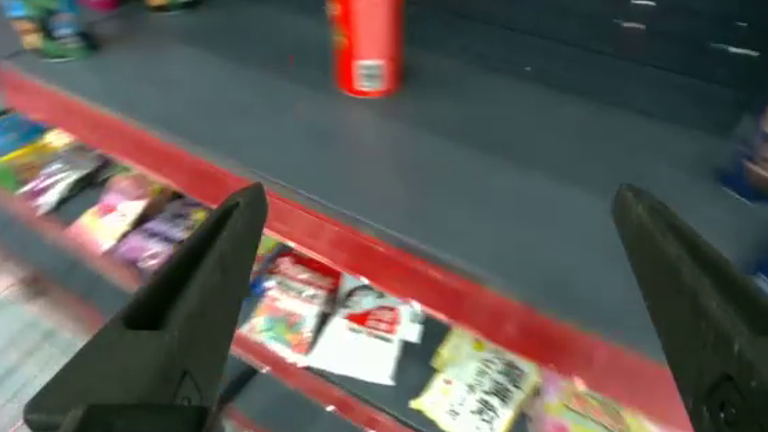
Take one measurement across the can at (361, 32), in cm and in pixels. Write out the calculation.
Real size ~ 6.8 cm
Edge pixels: (331, 32), (400, 32)
Apparent size = 400 - 331 = 69 px
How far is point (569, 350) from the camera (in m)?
0.308
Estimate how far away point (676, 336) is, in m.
0.095
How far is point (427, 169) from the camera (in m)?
0.411
